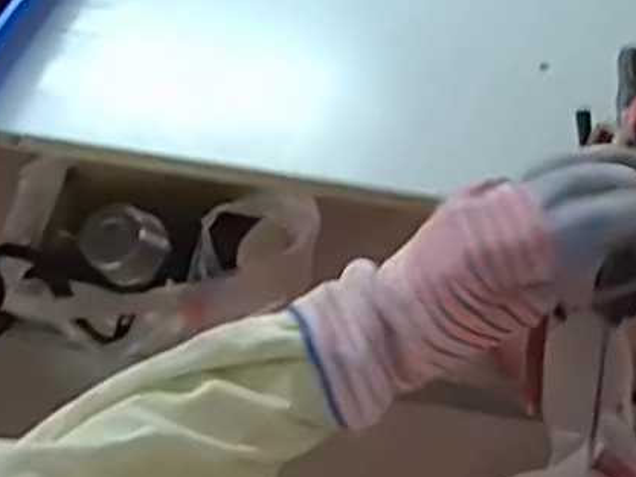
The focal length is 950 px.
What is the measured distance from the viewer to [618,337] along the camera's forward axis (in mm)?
950

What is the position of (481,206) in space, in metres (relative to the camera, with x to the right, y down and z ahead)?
(0.063, -0.012, 0.361)

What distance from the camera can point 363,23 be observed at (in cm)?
75.1

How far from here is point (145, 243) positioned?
1061 millimetres

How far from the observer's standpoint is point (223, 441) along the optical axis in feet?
1.26

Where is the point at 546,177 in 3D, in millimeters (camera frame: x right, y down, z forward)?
(89, -24, 363)

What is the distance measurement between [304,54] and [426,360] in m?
0.43

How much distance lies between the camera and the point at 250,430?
1.265 ft

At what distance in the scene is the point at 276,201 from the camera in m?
1.11

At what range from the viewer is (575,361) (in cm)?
97.2

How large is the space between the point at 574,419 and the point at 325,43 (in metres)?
0.48

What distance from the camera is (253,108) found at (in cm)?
77.5

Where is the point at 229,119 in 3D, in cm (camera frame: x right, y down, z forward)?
(-7.0, -9.7, 78.1)

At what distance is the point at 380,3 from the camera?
74.4 cm

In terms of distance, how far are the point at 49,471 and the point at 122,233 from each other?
68.8cm
